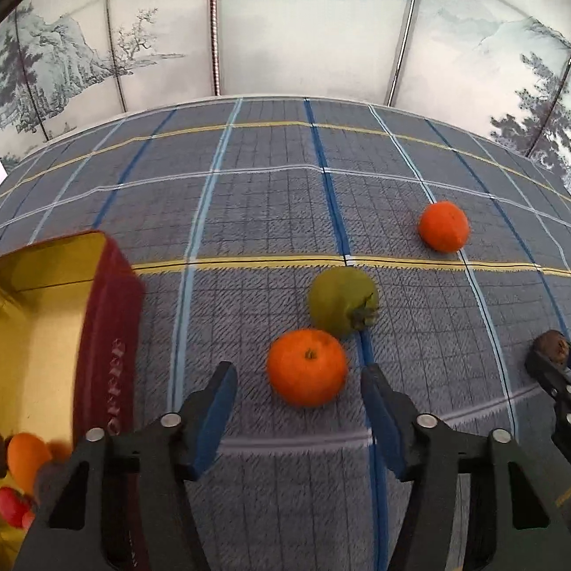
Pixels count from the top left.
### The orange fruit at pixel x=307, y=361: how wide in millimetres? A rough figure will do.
36

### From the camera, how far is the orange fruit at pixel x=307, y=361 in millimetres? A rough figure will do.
112

